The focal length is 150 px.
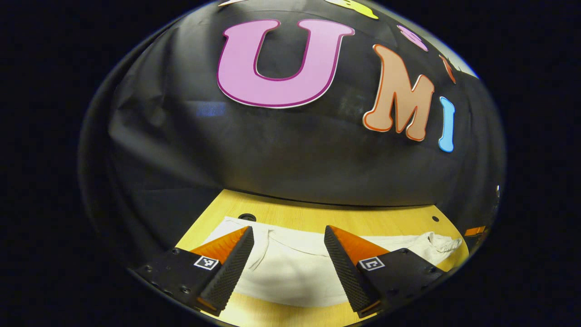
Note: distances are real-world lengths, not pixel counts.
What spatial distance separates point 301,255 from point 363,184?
0.320 metres

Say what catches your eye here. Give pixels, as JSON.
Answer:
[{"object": "wrinkled knot", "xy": [442, 243]}]

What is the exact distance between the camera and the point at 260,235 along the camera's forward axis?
0.335 m

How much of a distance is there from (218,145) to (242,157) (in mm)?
84

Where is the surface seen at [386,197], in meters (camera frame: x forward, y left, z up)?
(0.471, -0.377, -0.139)

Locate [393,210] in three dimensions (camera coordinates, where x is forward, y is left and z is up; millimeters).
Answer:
(490, -449, -217)

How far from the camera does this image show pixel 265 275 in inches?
9.06

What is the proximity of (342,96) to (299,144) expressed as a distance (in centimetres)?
18.2

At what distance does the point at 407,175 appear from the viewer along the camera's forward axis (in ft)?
1.370

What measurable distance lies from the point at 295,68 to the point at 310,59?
0.145 feet

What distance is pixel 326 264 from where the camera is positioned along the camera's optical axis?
26.9cm

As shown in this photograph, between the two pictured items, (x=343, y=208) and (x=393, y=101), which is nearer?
(x=393, y=101)

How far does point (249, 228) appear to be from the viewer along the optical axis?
5.41 inches

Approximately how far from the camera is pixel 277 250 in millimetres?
298

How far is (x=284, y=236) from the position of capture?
34.0 centimetres

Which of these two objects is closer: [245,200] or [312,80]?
[312,80]

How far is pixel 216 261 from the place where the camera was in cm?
6.7

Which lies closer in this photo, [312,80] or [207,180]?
[312,80]
